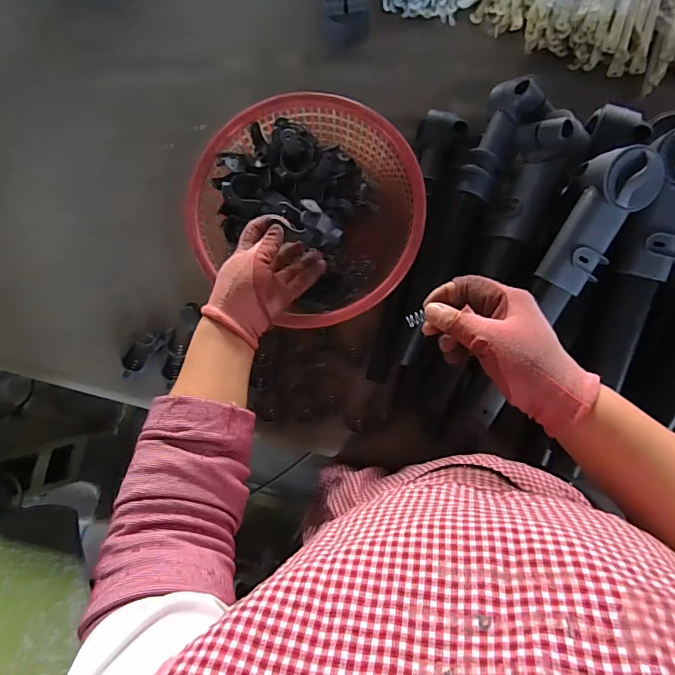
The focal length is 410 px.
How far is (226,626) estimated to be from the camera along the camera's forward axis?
7.74 inches

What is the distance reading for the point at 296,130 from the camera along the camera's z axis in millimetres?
572

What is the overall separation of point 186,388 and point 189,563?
14.7 cm

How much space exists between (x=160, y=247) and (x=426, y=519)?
0.577m

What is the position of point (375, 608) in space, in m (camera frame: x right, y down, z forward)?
(0.019, 0.131, 0.201)

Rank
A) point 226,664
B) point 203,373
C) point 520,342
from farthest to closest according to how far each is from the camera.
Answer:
point 203,373
point 520,342
point 226,664

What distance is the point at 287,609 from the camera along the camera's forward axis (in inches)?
7.98

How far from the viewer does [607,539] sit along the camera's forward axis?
0.223 metres

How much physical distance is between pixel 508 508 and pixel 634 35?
688 mm

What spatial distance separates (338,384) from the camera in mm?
586

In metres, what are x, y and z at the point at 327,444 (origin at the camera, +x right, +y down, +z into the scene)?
(-0.014, 0.151, 0.588)

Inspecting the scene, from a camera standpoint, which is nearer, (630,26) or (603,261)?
(603,261)

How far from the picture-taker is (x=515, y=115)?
1.670 feet

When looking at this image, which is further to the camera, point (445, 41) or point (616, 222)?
point (445, 41)

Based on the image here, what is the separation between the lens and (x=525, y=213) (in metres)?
0.501

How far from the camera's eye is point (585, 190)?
0.464 meters

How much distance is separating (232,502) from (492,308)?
27.3 centimetres

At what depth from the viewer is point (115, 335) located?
631 mm

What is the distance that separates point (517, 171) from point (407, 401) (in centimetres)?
33.5

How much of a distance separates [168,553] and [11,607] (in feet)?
1.242

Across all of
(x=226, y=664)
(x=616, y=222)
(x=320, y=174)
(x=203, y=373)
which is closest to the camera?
(x=226, y=664)

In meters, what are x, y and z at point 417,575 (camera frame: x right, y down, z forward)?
(0.041, 0.121, 0.211)

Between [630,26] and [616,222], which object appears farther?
[630,26]
